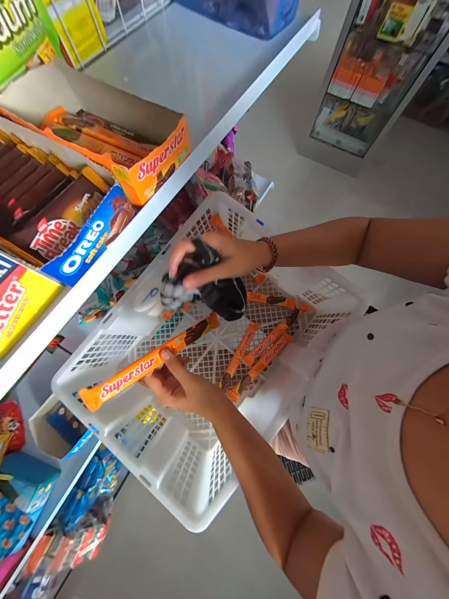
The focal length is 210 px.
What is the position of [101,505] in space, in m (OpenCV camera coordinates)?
(-0.443, 0.744, 0.758)

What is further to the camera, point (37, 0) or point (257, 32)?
point (257, 32)

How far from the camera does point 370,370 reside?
9.72 inches

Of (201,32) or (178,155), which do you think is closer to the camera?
(178,155)

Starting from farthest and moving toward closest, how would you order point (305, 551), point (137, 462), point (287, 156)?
1. point (287, 156)
2. point (137, 462)
3. point (305, 551)

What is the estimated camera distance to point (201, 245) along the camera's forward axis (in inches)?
9.46

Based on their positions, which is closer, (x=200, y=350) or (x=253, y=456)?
(x=253, y=456)

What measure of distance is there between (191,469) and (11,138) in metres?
0.599

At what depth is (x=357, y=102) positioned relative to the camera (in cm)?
109.3

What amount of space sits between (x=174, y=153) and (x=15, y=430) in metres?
0.751

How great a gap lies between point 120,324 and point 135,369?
18.0 cm

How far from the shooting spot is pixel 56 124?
29.0 centimetres

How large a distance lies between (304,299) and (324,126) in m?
1.389

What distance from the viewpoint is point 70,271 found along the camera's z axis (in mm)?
211

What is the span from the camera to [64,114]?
30.4 centimetres

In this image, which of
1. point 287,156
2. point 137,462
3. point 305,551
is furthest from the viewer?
point 287,156

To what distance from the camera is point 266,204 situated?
1.843m

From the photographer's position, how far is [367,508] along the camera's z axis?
0.531ft

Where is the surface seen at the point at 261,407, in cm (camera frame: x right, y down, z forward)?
(7.5, 21.7, 42.2)

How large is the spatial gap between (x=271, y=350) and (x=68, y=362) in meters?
0.413

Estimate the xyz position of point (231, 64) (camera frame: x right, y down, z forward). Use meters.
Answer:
(0.016, -0.542, 0.483)

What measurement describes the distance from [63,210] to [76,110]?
0.788 feet

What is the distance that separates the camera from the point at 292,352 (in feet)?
1.527
